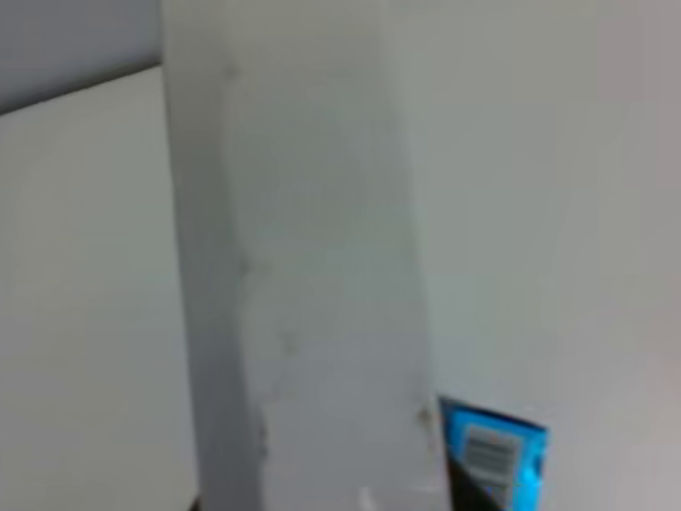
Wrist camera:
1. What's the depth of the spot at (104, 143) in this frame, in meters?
Around 0.404 m.
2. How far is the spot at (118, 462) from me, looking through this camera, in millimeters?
Roughly 389 mm from the viewpoint.
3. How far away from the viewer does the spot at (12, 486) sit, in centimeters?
Maybe 38.4 cm.
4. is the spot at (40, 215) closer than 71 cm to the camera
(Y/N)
Y
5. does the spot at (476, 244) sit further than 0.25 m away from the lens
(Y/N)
Y
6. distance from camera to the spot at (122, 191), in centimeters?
That's 40.3 cm.
